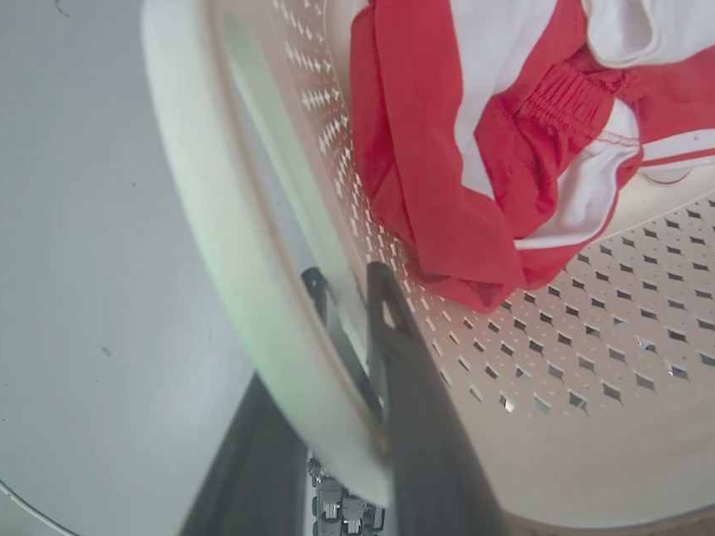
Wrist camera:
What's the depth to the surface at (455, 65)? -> ~15.0 centimeters
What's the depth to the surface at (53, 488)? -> ~52.2 centimeters
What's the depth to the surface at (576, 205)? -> ~19.4 centimeters
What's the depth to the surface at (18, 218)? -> ~44.6 centimeters
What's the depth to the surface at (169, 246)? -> ~45.9 centimeters
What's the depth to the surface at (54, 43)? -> ~41.1 centimeters
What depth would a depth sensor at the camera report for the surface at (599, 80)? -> ~17.4 centimeters
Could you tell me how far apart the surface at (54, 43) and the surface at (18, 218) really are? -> ~19.6 centimeters
